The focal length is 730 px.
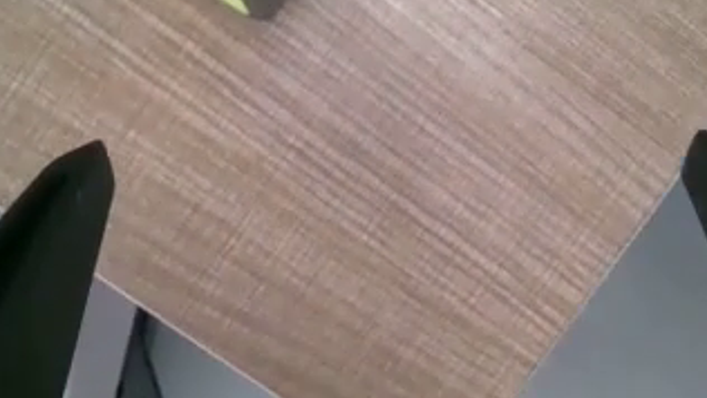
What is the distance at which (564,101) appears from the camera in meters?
0.236

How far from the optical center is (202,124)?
8.86 inches

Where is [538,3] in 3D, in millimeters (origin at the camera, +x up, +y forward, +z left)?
(62, 232, -58)

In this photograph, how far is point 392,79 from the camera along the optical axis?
0.753 feet

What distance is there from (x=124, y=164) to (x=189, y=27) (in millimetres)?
46

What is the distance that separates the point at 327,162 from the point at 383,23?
0.046 metres

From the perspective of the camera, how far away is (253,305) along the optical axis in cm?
23.1

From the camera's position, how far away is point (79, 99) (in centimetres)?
22.1

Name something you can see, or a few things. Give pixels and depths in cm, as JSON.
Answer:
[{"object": "counter", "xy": [473, 45], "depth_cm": 23.1}]

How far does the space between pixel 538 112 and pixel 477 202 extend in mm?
34

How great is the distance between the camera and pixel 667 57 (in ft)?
0.787

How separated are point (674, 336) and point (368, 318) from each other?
886 millimetres

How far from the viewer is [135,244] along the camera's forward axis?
0.226m

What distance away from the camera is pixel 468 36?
0.757 feet

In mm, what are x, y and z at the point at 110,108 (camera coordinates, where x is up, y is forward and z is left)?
(28, 222, 74)
